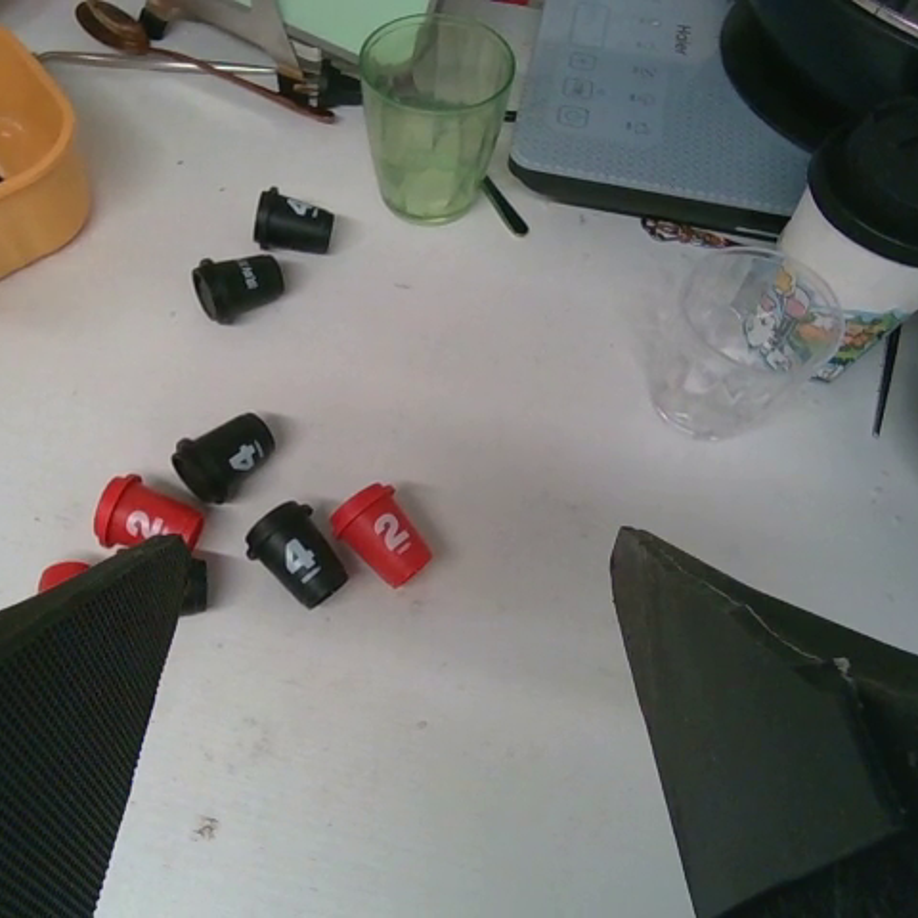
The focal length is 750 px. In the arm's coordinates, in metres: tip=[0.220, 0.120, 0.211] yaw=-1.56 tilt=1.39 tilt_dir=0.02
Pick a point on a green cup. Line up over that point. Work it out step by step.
Green cup: at (435, 71)
Where the gripper would land: (393, 735)
Gap right in the image ≈ 0.023 m
Gap up in the image ≈ 0.353 m
Image right, in the arm's axes = (cos(yaw), sin(yaw)) = (cos(-1.56), sin(-1.56)) = (0.011, -1.000)
Image up, in the arm's axes = (-sin(yaw), cos(yaw)) = (1.000, 0.011)
Move = gap right · image right + gap up · image up = 0.023 · (0.011, -1.000) + 0.353 · (1.000, 0.011) = (0.353, -0.019) m
New position = tip + move = (0.220, 0.120) + (0.353, -0.019) = (0.573, 0.101) m
Distance to move = √(0.353² + (-0.019)²) = 0.354 m
Already lined up (within 0.02 m)? 0.354 ≥ 0.02, so no
